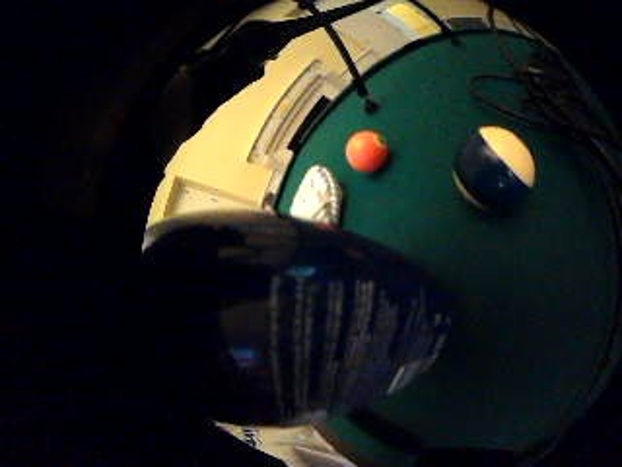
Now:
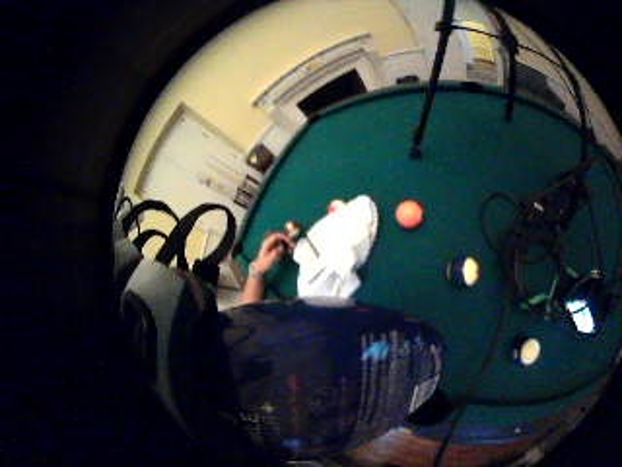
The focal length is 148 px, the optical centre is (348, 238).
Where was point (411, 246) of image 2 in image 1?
[390, 192]
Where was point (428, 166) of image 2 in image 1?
[387, 108]
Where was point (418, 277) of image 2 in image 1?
[420, 234]
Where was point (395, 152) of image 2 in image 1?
[355, 123]
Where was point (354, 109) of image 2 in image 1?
[324, 121]
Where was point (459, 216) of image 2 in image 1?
[444, 119]
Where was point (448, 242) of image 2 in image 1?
[445, 153]
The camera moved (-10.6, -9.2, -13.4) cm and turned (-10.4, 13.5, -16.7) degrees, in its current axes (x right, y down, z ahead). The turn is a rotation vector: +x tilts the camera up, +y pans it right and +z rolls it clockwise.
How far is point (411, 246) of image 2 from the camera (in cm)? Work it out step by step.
In image 1: (390, 192)
Lens distortion: small
With the camera's turn undone = (390, 192) rotated by (10.4, -13.5, 16.7) degrees = (371, 174)
Parallax in y = 174 - 246 = -72 px
Pixels from centre = 174 - 238 = -64 px
Depth = (focal length * move down - pixels from centre * move ahead) / parallax = (148 * (-9.2) - (-64) * (-13.4)) / (-72) = (-1361.6 - 857.6) / (-72) = -2219.2 / (-72) = 30.8 cm
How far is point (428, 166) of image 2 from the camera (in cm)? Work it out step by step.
In image 1: (387, 108)
Lens distortion: too large to triangulate
Estimated depth ~ 34.2 cm
